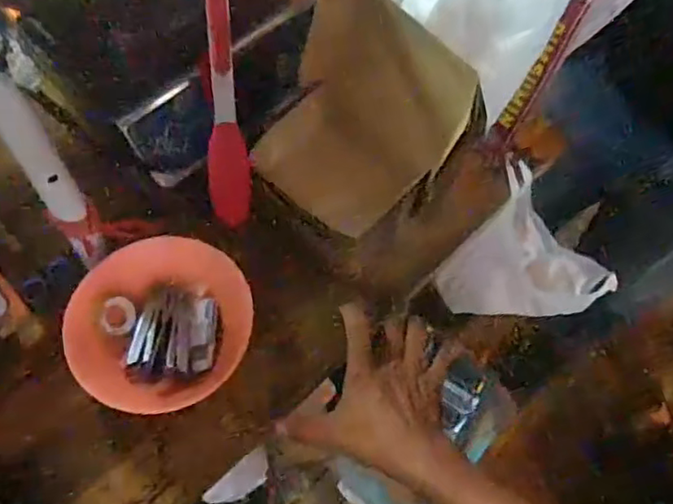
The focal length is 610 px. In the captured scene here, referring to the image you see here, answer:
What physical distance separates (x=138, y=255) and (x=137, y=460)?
0.188m

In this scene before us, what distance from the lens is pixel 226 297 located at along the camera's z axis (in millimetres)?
598

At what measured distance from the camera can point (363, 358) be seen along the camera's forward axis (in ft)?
1.794

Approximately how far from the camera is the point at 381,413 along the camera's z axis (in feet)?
1.721

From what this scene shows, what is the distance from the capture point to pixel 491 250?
77.7 cm

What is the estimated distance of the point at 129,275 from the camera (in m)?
0.572

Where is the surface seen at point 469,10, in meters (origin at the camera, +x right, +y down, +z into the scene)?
(0.104, -0.188, 0.481)

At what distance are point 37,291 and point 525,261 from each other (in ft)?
1.849

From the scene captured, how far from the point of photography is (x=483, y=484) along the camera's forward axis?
1.561ft

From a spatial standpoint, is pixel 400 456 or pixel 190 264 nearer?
pixel 400 456

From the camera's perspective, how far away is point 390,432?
1.687ft

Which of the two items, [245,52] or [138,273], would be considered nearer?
[138,273]

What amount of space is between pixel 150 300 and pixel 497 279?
43.2 cm

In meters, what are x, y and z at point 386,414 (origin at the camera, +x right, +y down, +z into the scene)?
(0.042, 0.138, 0.524)

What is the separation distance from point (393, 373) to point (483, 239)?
0.305 m

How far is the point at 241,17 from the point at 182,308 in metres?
0.341

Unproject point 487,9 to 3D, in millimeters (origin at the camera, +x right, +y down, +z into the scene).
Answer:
(116, -187, 476)

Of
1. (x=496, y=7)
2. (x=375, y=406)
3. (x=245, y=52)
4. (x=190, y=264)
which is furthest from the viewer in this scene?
(x=245, y=52)

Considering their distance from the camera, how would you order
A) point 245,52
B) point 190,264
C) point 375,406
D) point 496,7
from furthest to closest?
point 245,52, point 190,264, point 375,406, point 496,7

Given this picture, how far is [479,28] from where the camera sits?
493 mm

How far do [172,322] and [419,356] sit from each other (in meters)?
0.236

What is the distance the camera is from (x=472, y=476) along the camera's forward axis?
0.481 meters

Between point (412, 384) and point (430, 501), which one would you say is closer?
point (430, 501)
